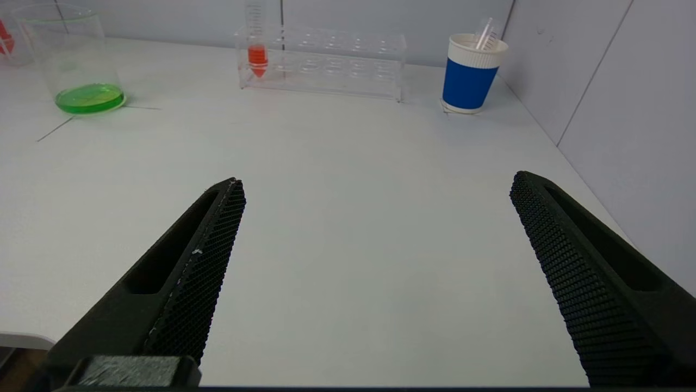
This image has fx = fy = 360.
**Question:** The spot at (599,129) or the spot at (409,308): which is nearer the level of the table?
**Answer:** The spot at (409,308)

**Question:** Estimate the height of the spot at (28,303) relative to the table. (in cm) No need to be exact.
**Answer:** Approximately 0cm

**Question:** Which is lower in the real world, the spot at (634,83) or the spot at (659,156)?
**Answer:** The spot at (659,156)

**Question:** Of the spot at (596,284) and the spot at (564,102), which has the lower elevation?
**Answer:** The spot at (564,102)

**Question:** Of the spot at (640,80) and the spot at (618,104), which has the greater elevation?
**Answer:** The spot at (640,80)

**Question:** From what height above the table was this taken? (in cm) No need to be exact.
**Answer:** Approximately 21cm

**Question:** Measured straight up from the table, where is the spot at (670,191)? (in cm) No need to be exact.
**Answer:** Approximately 5cm

